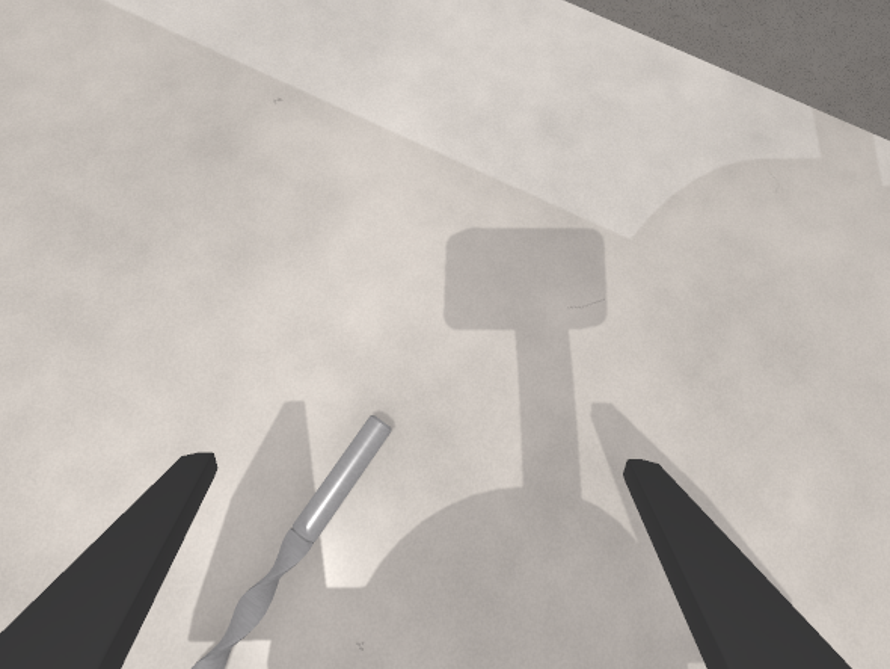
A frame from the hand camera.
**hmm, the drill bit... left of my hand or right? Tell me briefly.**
For the drill bit, it's left.

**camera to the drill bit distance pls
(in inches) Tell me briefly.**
The camera is 5.2 inches from the drill bit.

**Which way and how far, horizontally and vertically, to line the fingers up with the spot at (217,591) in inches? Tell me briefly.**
2.2 inches left and 2.2 inches down, then it's aligned.

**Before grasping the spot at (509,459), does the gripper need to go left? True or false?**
false

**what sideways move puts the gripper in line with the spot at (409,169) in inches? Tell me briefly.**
Close to 0.2 inches left.

